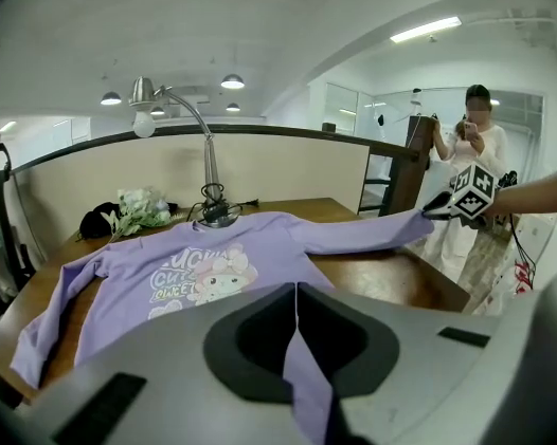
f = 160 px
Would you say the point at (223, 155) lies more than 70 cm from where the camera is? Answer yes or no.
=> no
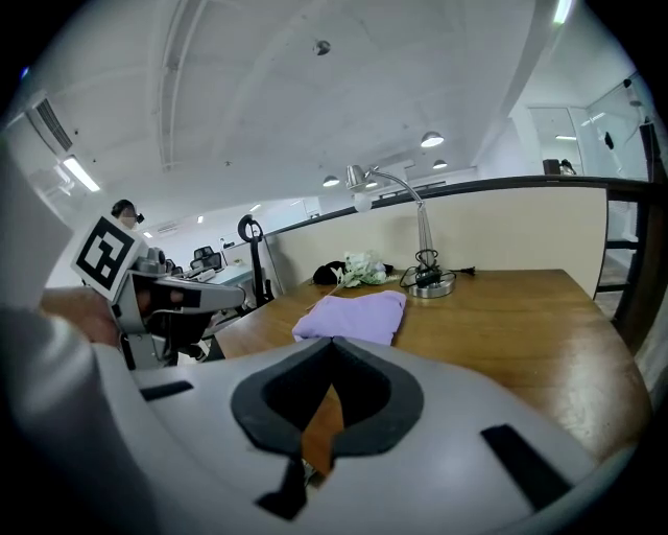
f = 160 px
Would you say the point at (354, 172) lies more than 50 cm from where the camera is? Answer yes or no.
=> no
